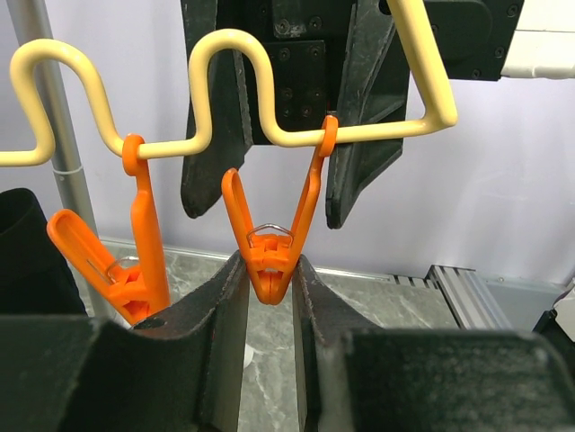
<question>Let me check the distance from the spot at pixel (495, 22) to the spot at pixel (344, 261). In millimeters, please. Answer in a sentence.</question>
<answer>The distance of the spot at pixel (495, 22) from the spot at pixel (344, 261) is about 539 millimeters.</answer>
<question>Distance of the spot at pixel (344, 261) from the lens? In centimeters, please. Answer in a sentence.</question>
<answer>Relative to the camera, the spot at pixel (344, 261) sits at a depth of 69.8 centimeters.</answer>
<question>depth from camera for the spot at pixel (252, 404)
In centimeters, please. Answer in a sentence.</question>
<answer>In camera coordinates, the spot at pixel (252, 404) has a depth of 8.8 centimeters.</answer>
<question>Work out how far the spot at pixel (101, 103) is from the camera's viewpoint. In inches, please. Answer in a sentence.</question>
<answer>The spot at pixel (101, 103) lies at roughly 4.0 inches from the camera.</answer>
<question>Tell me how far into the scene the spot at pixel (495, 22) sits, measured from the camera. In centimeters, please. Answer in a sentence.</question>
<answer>Along the camera's viewing axis, the spot at pixel (495, 22) is 19.6 centimeters out.</answer>
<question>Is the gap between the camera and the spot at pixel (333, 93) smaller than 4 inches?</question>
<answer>No</answer>
